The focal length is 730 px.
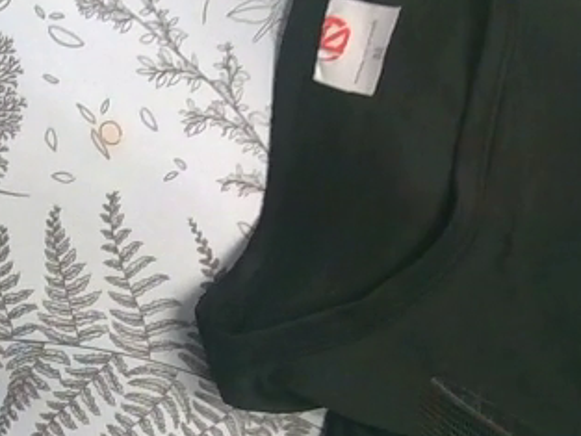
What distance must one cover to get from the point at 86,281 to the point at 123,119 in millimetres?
54

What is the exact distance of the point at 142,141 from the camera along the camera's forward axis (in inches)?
9.42

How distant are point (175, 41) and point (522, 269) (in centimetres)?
15.9

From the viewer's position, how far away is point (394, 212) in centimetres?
27.8

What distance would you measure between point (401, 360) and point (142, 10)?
0.489ft

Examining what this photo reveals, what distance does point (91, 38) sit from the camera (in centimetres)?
23.2

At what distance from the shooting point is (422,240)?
27.7 centimetres

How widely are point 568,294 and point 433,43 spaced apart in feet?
0.377

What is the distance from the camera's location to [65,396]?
22.2 centimetres

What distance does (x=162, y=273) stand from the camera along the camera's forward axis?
241mm

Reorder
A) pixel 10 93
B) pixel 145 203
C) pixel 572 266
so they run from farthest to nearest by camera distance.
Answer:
1. pixel 572 266
2. pixel 145 203
3. pixel 10 93

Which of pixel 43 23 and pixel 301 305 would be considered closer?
pixel 43 23

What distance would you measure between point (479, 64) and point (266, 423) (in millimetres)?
157

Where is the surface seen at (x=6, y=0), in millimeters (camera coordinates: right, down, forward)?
(-85, -65, 219)

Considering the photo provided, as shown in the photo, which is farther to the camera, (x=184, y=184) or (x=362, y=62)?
(x=362, y=62)

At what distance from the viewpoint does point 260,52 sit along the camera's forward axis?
10.39 inches

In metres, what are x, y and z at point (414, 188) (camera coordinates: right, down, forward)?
(0.045, -0.010, 0.280)

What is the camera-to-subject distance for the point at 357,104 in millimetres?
275

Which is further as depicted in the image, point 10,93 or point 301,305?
point 301,305

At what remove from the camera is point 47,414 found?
21.9 cm

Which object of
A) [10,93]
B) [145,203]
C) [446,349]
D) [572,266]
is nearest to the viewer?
[10,93]

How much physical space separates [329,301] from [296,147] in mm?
56

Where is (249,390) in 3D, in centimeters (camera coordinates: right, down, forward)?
(-1.4, 5.7, 23.7)
